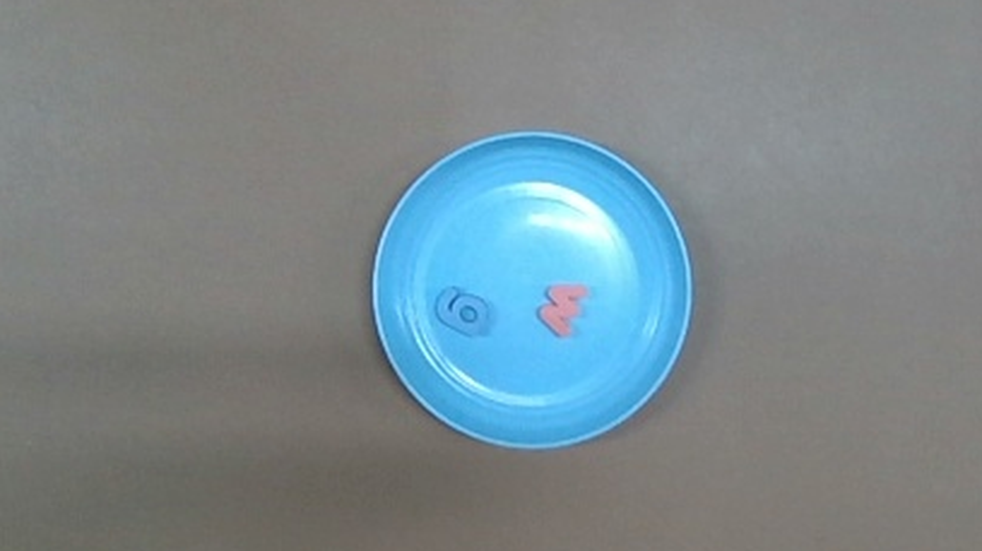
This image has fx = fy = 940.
the blue plate at column 530, row 275 width, estimated: 196 millimetres
